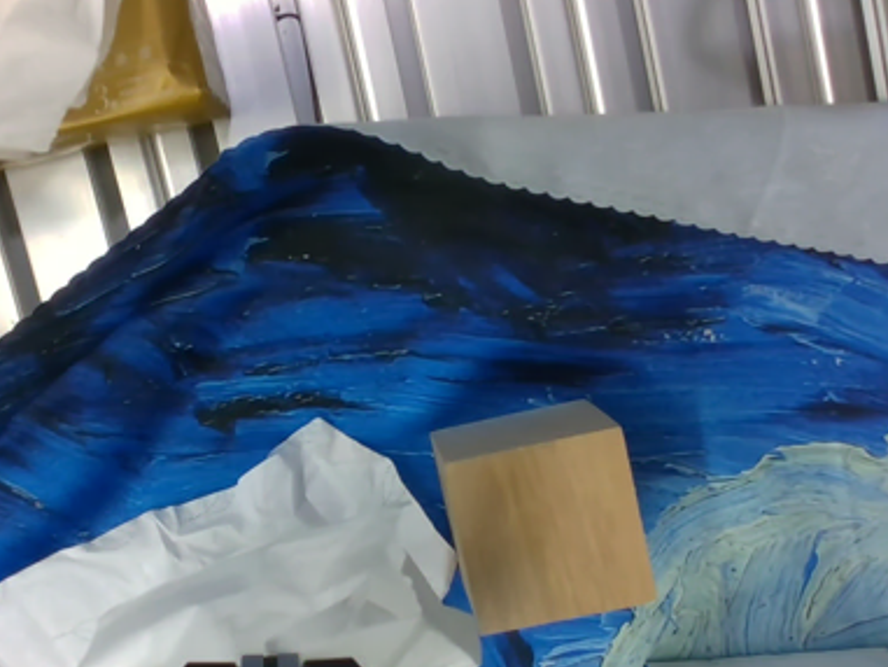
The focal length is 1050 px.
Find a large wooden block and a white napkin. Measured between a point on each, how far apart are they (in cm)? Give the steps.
Large wooden block: pixel (532, 465), depth ≈ 34.2 cm
White napkin: pixel (294, 565), depth ≈ 40.0 cm
Difference in the image plane ≈ 8.8 cm
Depth difference = 40.0 − 34.2 = 5.8 cm
Straight-line distance = √(difference in the image plane² + depth difference²) = √(8.8² + 5.8²) = 10.5 cm
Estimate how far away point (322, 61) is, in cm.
38.2
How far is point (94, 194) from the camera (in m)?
0.393
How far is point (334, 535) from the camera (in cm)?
39.9
